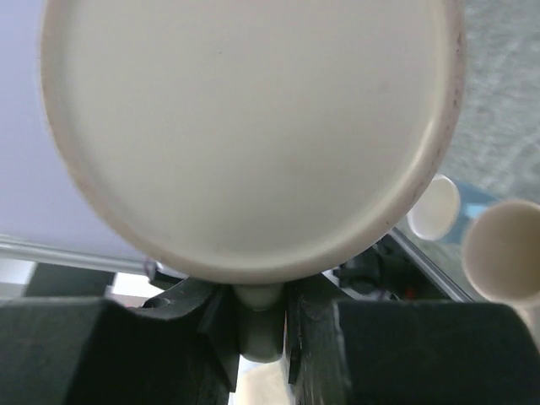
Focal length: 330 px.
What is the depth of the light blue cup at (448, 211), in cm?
39.7
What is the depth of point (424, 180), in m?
0.08
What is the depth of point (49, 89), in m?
0.09
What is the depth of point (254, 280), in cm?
8.4
